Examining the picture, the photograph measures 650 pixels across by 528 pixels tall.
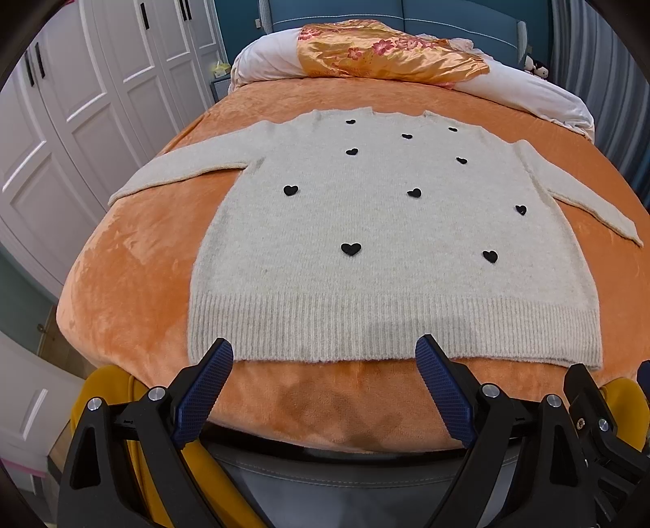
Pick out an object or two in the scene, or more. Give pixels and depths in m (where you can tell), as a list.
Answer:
- white pillow (540, 94)
- orange bedspread (134, 264): 0.282 m
- orange floral satin cloth (386, 53)
- cream knit sweater (386, 227): 0.273 m

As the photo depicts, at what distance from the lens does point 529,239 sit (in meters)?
0.245

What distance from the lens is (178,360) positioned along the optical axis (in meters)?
0.208

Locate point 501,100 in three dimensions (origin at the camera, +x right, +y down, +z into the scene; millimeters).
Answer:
(677, -665, 622)

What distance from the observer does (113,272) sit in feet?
0.913

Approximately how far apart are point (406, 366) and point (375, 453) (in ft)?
0.292

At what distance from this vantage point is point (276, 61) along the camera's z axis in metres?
0.762

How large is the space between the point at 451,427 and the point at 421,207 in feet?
0.879

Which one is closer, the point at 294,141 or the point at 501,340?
the point at 501,340

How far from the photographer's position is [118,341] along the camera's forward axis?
0.717ft

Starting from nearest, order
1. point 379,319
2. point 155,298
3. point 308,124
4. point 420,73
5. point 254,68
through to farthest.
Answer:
point 379,319, point 155,298, point 308,124, point 420,73, point 254,68

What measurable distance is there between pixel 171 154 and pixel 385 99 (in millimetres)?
581

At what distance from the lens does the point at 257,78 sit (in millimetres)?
841

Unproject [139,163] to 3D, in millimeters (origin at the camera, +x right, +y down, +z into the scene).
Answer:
(-1003, -590, 983)

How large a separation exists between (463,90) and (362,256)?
3.029ft

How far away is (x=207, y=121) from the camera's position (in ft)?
1.949

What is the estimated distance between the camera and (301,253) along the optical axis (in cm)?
26.0

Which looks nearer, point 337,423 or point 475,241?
point 337,423
